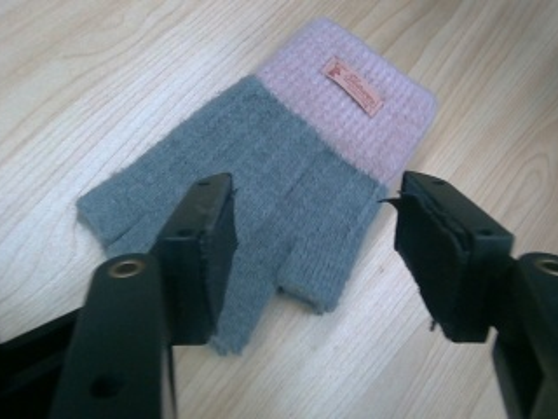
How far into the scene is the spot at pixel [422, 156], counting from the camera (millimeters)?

Its depth is about 214 mm.

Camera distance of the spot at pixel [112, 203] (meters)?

0.174 m or so.

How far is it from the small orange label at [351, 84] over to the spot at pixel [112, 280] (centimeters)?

Roughly 14.0 cm in a straight line.

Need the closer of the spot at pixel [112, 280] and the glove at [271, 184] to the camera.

Going with the spot at pixel [112, 280].

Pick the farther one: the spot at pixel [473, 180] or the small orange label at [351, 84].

The spot at pixel [473, 180] is deeper.

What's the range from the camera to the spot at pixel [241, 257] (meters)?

Close to 0.174 m.

